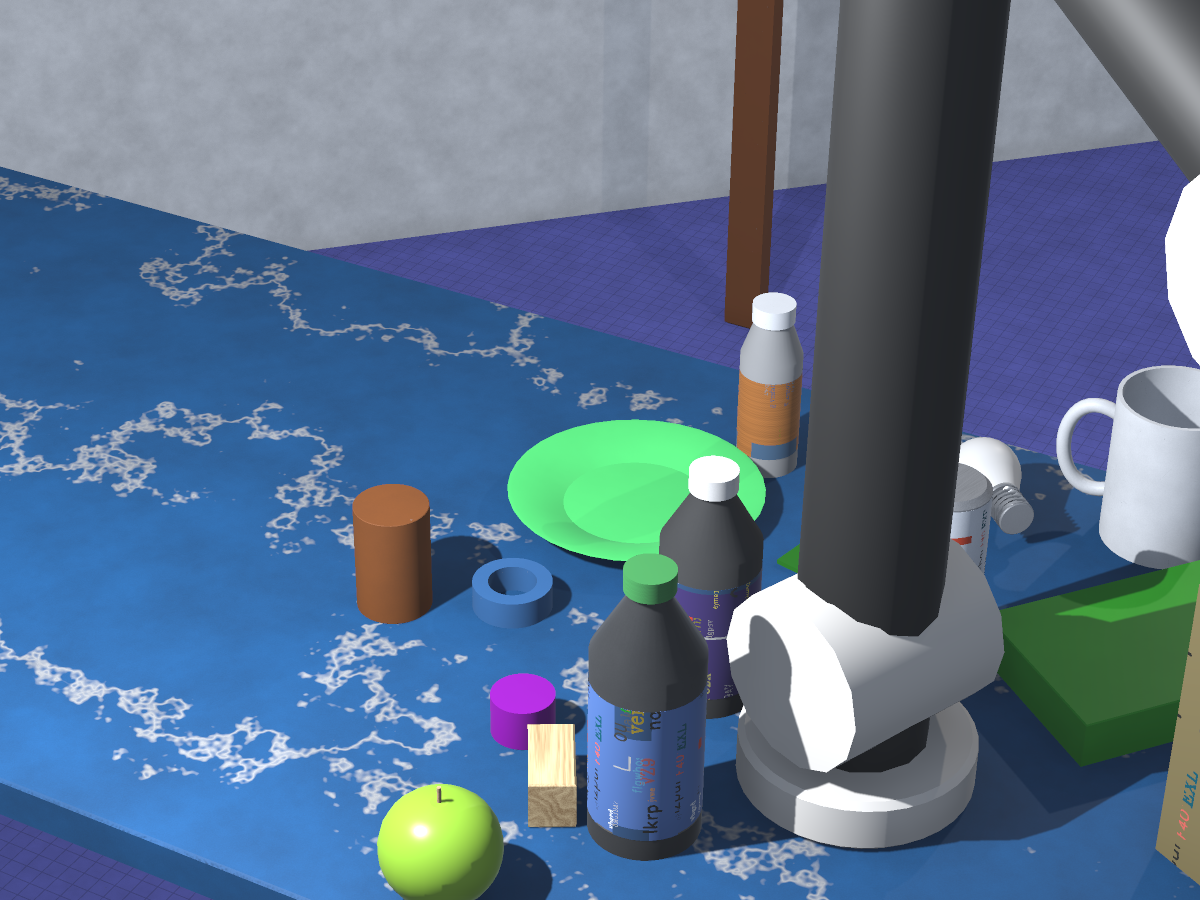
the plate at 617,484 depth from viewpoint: 1.80 m
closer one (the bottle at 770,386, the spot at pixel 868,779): The spot at pixel 868,779
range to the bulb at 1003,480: 1.74 m
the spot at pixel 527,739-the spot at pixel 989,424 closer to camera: The spot at pixel 527,739
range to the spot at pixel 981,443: 1.76 m
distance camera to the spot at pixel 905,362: 1.34 m
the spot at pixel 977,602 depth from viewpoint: 1.47 m
